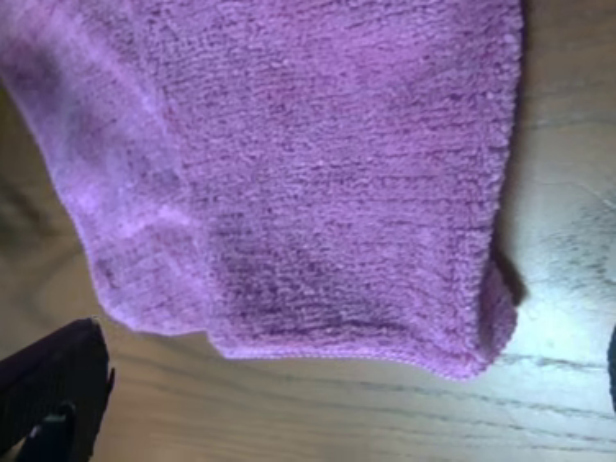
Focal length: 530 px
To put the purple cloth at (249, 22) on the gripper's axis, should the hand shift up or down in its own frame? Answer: Up
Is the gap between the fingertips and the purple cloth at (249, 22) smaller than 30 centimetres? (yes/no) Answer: Yes
